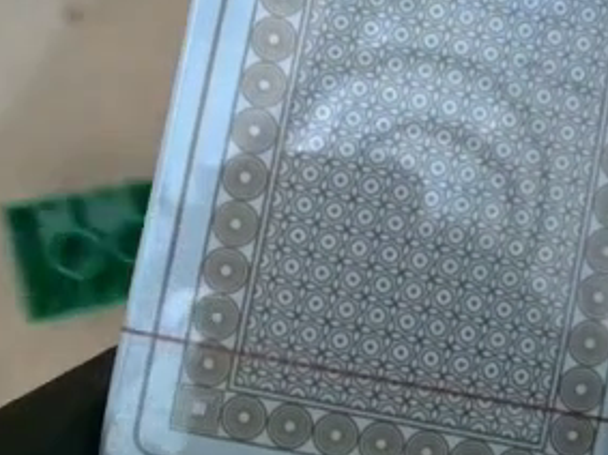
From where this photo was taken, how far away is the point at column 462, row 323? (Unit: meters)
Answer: About 0.083m
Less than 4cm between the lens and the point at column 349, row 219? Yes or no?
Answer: No
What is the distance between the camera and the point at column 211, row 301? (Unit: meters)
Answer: About 0.081m
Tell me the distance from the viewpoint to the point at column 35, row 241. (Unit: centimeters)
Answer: About 17.9cm
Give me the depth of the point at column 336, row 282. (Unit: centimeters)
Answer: About 8.3cm
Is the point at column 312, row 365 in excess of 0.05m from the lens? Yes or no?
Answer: Yes
